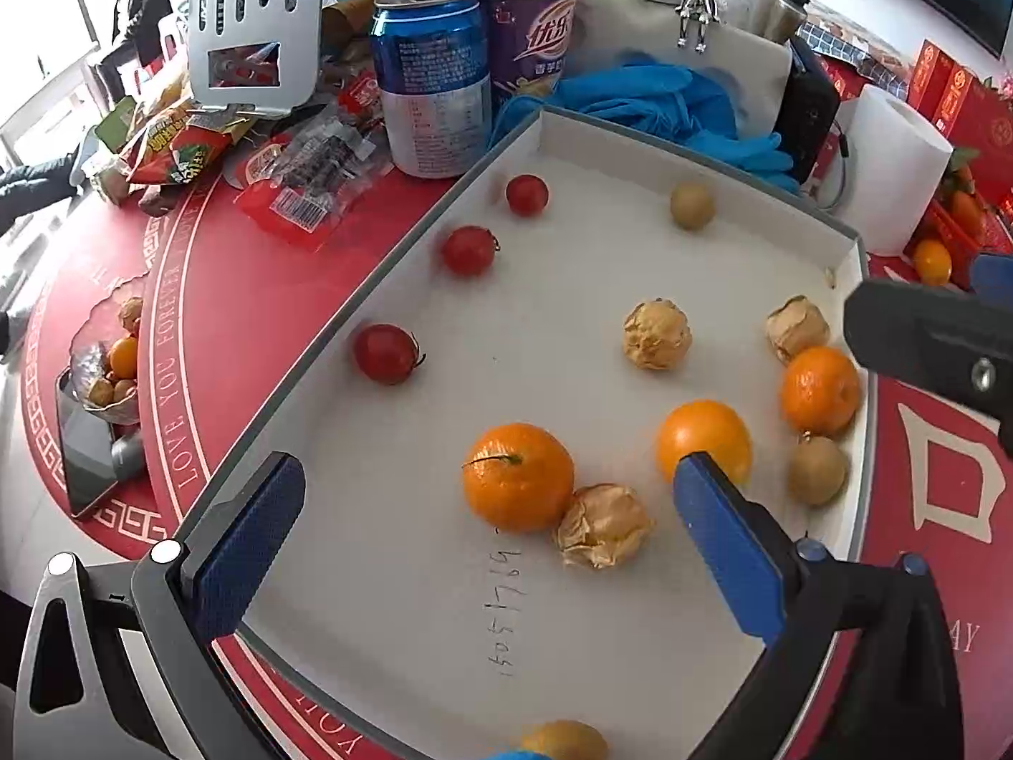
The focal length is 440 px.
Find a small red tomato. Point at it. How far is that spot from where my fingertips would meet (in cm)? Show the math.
Where the fingertips would meet: at (487, 445), depth ≈ 13.1 cm
Small red tomato: at (385, 350), depth ≈ 16.4 cm
Forward = object depth − fingertip depth = 16.4 − 13.1 = 3.3 cm
Right of the fingertips ≈ -3.9 cm
Down from the fingertips ≈ -2.7 cm
Straight-line distance = √(forward² + right² + down²) = √(3.3² + (-3.9)² + (-2.7)²) = 5.8 cm
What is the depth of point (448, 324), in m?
0.191
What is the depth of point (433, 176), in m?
0.246
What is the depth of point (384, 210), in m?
0.242
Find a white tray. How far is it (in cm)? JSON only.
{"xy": [373, 599], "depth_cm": 12.8}
